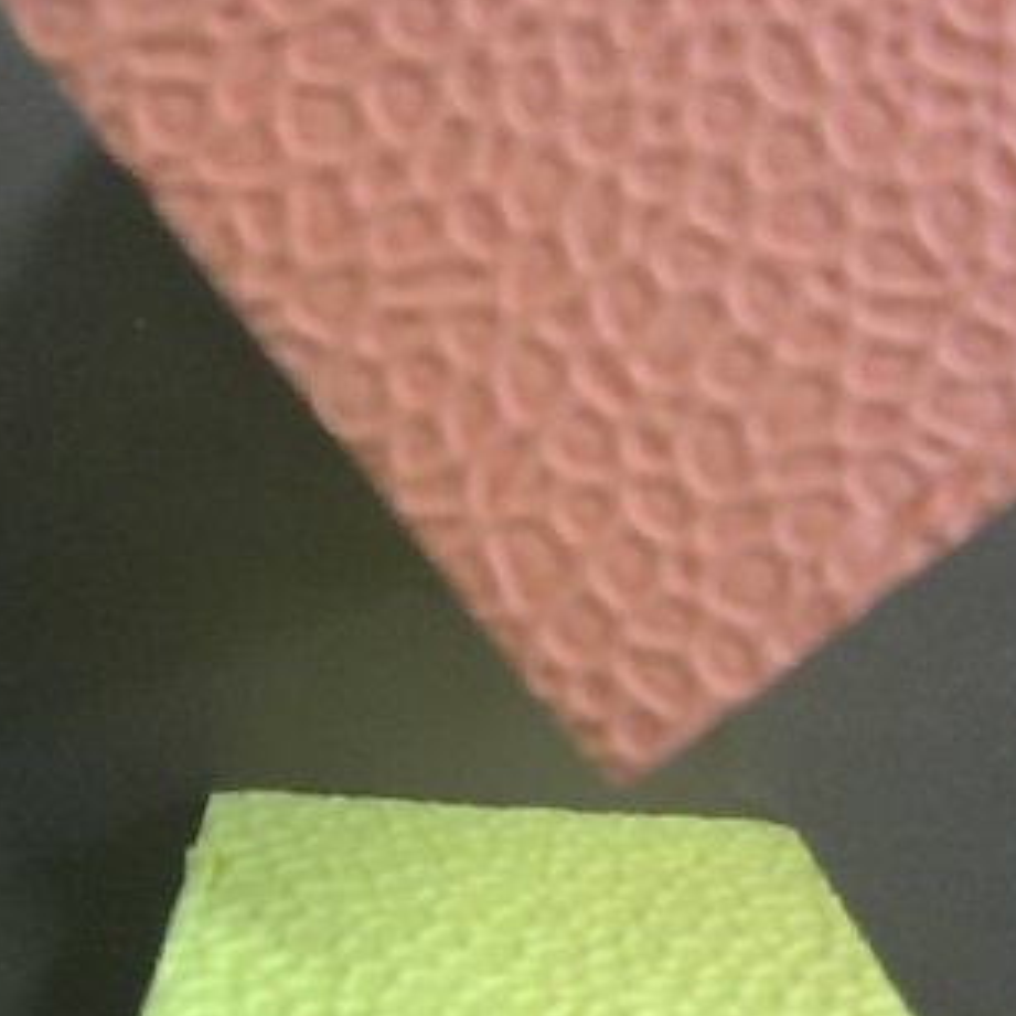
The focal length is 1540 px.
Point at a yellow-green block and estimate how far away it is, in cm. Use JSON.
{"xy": [537, 1014], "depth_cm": 11.9}
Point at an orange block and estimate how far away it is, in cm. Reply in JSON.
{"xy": [733, 163], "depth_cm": 8.8}
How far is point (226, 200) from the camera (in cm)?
8.9
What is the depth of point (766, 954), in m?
0.130
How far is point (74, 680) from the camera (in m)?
0.157
